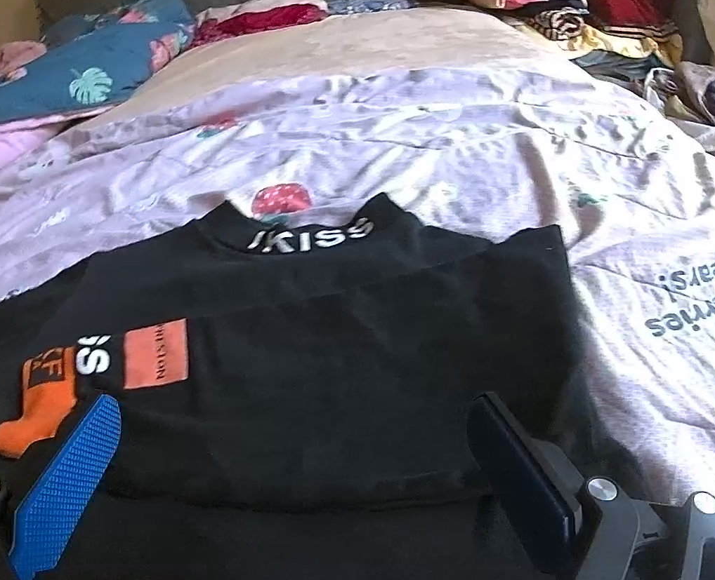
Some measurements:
What's the distance from my viewpoint to the point at column 572, row 295? Report lengths in cm. No need to be exact. Just the number.
23
Less than 15 centimeters from the camera: is that where the black sweater at column 333, row 350 is? True or false?
False.
